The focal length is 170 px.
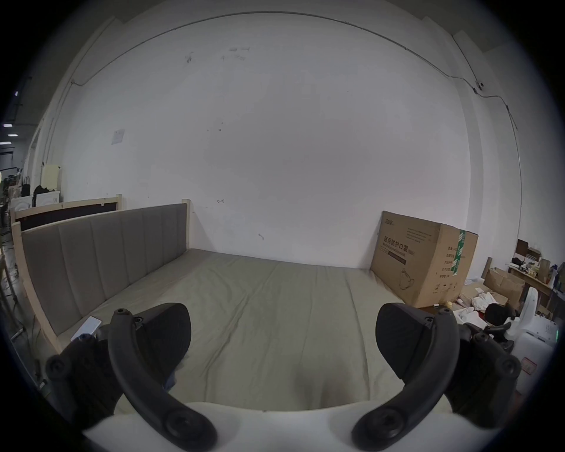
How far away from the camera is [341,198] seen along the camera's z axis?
117.0 cm

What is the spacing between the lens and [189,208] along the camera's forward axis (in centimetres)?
117.2

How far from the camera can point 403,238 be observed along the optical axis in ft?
2.969

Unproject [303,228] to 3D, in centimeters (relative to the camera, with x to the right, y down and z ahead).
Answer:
(14.9, 1.5, 120.9)

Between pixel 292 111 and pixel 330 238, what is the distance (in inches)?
39.25

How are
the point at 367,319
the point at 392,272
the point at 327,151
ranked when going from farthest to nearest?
1. the point at 327,151
2. the point at 392,272
3. the point at 367,319

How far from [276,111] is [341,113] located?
1.640 ft

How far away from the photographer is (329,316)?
640 mm

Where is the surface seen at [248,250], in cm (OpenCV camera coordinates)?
(-25.5, 18.1, 123.3)

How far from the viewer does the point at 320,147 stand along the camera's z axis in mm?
1103

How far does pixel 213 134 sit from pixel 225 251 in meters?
0.909

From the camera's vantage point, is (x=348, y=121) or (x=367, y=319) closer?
(x=367, y=319)

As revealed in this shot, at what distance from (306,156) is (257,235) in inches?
26.66

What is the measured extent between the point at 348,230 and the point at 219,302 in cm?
101.5

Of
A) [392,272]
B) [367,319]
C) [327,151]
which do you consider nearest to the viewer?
[367,319]

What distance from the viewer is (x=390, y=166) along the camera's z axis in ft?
3.660

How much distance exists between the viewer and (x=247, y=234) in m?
1.213

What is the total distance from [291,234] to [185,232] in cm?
79.4

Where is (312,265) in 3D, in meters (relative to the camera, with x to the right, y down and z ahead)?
(0.220, 0.289, 1.221)

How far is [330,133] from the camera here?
3.549ft

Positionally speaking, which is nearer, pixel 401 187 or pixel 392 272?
pixel 392 272

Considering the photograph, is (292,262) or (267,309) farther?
(292,262)

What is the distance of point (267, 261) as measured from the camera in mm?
1189
